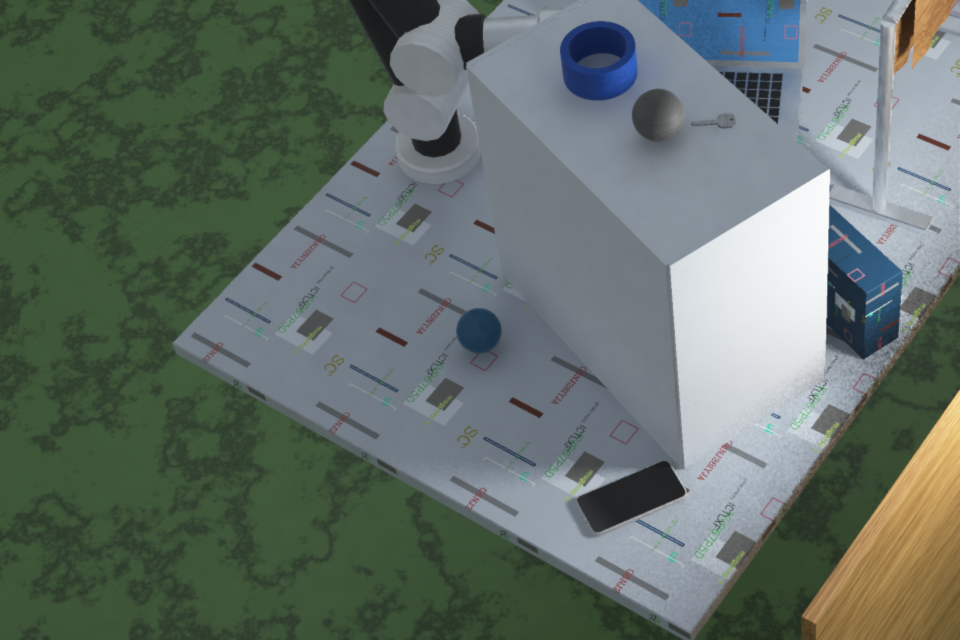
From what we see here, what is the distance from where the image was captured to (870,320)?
281.1 cm

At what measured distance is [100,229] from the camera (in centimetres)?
417.7

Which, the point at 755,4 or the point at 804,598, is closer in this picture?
the point at 755,4

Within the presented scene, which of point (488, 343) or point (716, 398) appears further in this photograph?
point (488, 343)

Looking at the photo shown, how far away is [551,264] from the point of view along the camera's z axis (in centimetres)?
282.6

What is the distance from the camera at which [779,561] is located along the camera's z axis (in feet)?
11.475

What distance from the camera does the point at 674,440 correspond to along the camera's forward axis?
2760 mm

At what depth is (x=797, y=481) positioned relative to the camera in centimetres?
276.1

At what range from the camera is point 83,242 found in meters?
4.160

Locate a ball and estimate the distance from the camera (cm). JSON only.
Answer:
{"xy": [478, 330], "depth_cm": 291.4}

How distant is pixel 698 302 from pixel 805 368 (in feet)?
1.091

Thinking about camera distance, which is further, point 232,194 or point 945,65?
point 232,194

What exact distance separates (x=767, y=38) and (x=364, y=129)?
1262mm

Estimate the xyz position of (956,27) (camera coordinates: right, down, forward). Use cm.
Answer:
(76.4, -46.9, 324.2)

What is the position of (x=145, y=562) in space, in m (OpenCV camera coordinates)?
(-0.605, 0.438, 3.654)

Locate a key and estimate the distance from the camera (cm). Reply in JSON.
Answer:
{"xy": [720, 121], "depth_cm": 258.6}

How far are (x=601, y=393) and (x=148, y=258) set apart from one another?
1502 mm

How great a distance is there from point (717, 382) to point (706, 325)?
5.31 inches

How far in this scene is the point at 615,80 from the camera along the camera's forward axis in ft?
8.583
